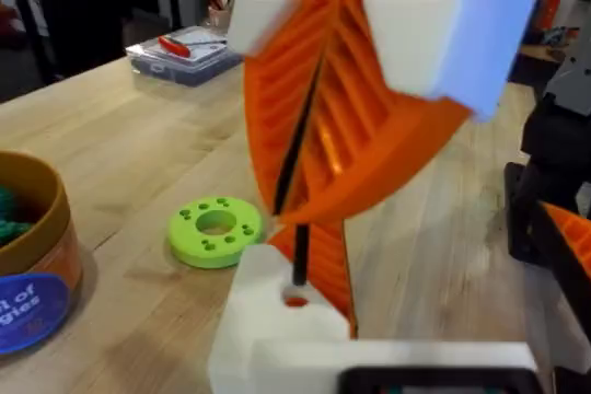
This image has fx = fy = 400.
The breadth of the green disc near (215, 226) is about 8 cm.
